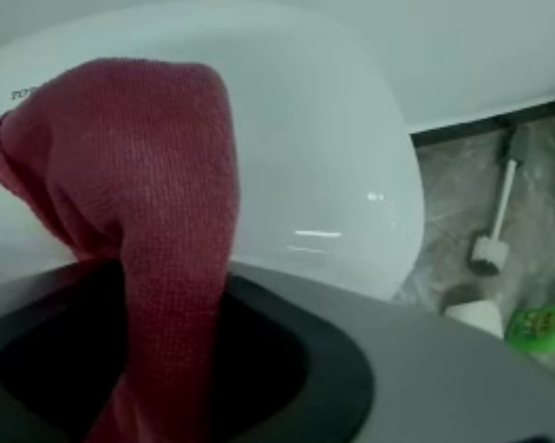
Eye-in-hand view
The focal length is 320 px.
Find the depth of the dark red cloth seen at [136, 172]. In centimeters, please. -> Somewhere near 7.9 centimeters.
